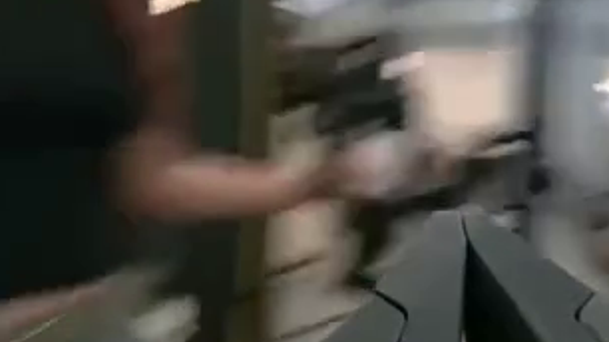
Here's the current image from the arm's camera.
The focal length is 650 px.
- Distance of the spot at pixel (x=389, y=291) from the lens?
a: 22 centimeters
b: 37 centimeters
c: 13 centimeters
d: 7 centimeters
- d
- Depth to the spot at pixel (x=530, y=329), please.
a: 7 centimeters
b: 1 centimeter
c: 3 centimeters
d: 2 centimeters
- a
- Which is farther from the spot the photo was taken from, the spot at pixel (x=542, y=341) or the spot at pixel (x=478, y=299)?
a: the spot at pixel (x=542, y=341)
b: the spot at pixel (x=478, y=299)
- b
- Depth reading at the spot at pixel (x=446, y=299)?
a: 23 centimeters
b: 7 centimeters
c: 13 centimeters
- b
